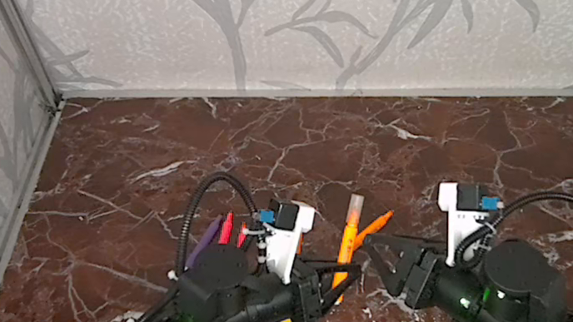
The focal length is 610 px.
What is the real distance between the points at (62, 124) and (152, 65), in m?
0.208
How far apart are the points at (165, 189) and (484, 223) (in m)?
0.624
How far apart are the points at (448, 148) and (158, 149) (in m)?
0.548
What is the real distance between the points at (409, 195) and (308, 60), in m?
0.345
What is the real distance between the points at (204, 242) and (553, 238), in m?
0.583
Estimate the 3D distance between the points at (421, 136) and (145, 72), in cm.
56.6
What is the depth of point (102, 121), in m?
1.200
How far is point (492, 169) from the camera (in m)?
1.125
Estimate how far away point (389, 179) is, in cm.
110.9
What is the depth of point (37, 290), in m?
0.967
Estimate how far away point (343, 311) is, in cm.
94.7
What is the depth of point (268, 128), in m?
1.185
